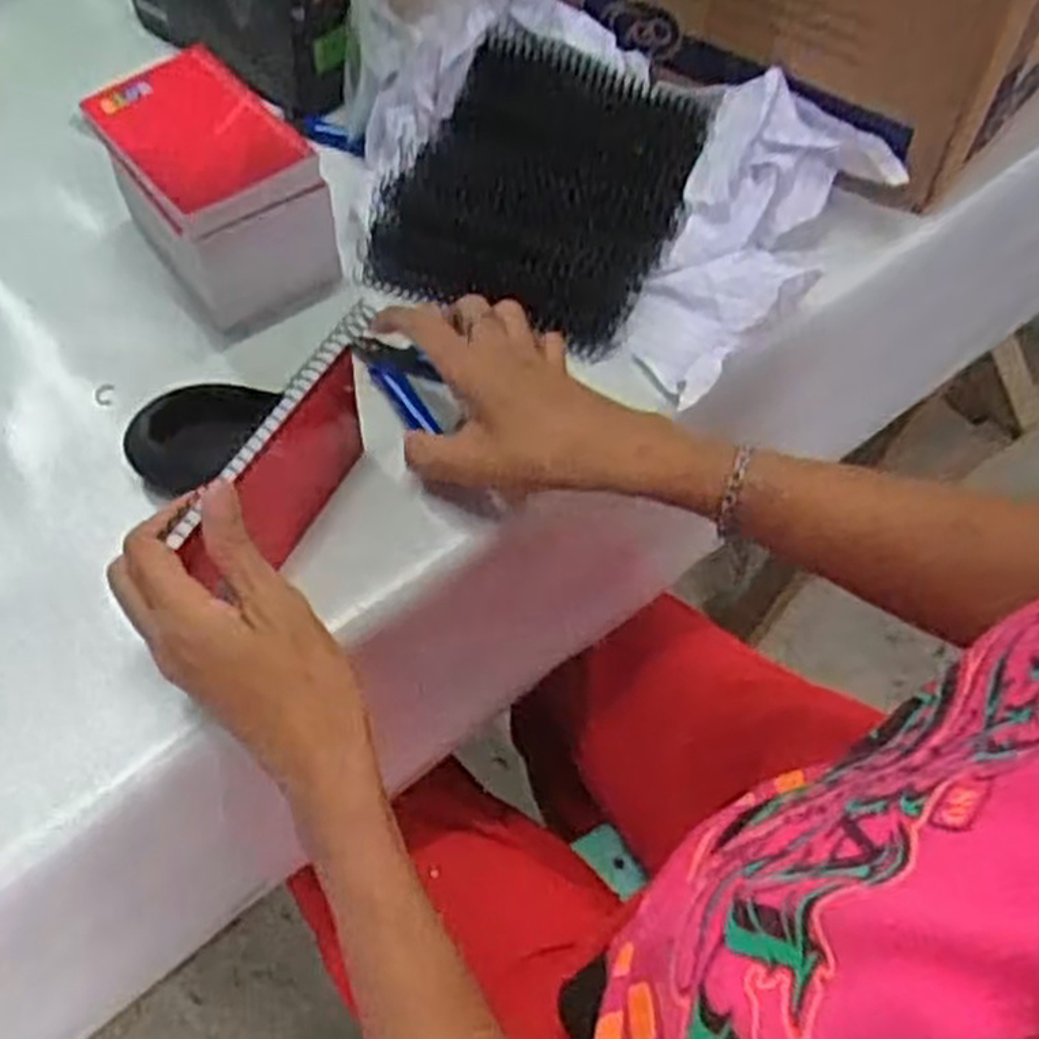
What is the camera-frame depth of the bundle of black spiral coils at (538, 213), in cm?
65.6
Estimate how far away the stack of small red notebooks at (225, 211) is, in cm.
61.8
